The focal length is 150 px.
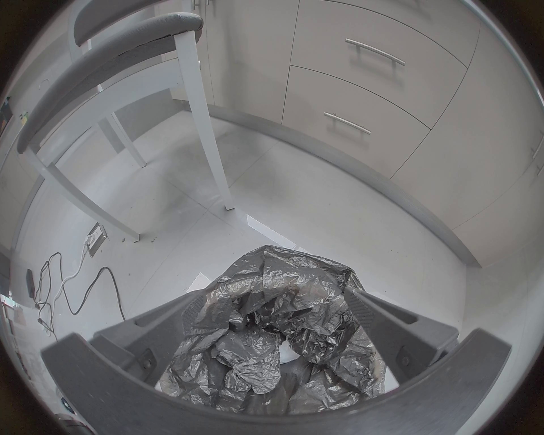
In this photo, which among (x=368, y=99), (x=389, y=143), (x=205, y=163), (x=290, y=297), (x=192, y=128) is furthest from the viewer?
(x=192, y=128)

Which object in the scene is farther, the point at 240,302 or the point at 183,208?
the point at 183,208

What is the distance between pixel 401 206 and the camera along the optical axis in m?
0.518

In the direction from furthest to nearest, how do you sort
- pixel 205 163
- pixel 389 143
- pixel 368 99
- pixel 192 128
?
pixel 192 128, pixel 205 163, pixel 389 143, pixel 368 99

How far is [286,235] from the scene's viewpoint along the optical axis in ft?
1.398

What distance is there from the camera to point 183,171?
515 millimetres

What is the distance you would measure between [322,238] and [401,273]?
1.082ft

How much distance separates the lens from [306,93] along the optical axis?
376 mm

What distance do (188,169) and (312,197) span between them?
1.602 feet

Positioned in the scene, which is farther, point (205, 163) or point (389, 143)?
point (205, 163)

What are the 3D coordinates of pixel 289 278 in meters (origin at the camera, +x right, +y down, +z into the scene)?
(0.017, 0.057, 0.131)

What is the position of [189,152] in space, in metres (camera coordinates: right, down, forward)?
(-0.365, -0.290, 0.569)

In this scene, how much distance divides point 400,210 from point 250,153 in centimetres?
70.0

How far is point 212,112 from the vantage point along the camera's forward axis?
2.358ft

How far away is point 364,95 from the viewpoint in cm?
29.2

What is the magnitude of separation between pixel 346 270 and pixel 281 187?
392 mm

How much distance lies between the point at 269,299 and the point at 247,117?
2.525 feet

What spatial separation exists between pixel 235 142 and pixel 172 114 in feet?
2.058

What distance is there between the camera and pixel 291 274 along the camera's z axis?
0.440 feet

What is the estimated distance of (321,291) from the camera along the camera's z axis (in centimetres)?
13.1

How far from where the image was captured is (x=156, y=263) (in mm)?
347

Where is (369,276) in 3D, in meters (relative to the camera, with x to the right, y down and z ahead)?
(0.300, 0.181, 0.380)

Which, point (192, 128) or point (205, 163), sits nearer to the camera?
point (205, 163)
